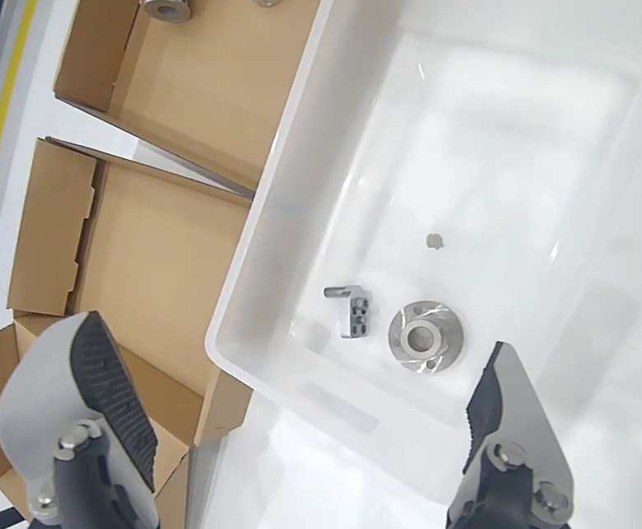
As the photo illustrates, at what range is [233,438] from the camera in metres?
0.362

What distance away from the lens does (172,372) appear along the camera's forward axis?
0.388m

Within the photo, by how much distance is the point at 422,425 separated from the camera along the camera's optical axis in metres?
0.295

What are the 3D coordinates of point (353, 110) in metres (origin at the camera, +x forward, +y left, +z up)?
(0.318, -0.023, 0.114)

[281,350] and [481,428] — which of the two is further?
[281,350]

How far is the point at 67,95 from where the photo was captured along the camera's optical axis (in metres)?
0.440

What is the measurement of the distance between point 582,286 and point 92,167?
0.487 m

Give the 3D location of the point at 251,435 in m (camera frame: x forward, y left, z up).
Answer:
(0.354, 0.065, -0.162)

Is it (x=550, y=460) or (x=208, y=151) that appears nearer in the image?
(x=550, y=460)

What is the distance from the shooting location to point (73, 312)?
455 mm

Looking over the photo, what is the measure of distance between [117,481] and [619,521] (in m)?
0.318

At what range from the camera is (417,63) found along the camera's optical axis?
321 mm

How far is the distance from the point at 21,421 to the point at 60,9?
654 mm

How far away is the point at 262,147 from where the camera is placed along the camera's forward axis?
0.365 metres

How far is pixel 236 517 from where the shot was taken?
0.355 m

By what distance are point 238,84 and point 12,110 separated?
1.433ft

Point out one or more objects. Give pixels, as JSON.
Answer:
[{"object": "clear plastic rectangular bin", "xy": [284, 161]}]

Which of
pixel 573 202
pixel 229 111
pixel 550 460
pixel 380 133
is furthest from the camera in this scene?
pixel 229 111
